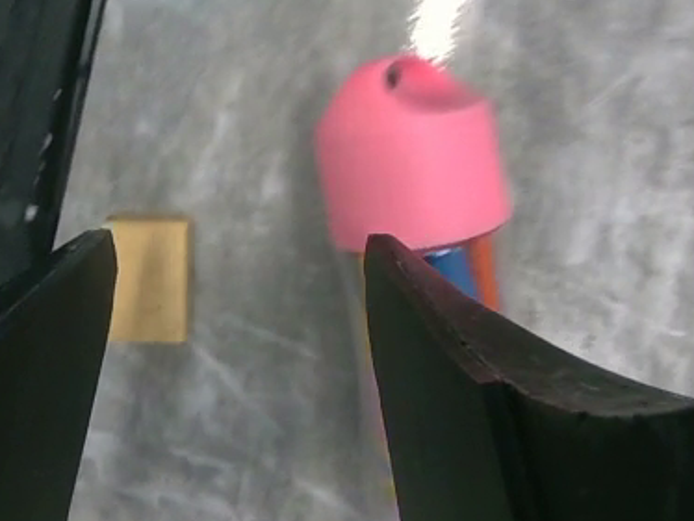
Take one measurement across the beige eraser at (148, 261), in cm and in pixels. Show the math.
True span ≈ 3.3 cm
Opposite edges: (148, 216), (148, 342)
Span in pixels = 342 − 216 = 126 px
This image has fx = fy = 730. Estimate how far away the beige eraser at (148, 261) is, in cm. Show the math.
Depth = focal length × true span ÷ span in pixels = 730 × 3.3 ÷ 126 = 19.1 cm
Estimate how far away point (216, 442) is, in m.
0.21
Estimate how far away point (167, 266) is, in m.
0.19
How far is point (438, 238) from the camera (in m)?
0.15
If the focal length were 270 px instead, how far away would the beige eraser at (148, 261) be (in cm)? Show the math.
Depth = focal length × true span ÷ span in pixels = 270 × 3.3 ÷ 126 = 7.1 cm
